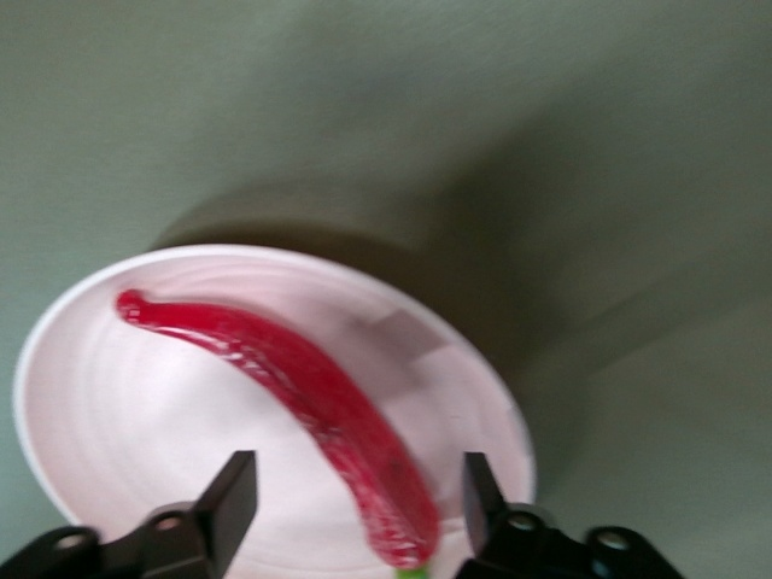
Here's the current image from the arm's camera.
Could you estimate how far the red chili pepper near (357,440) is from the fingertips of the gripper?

1.5 cm.

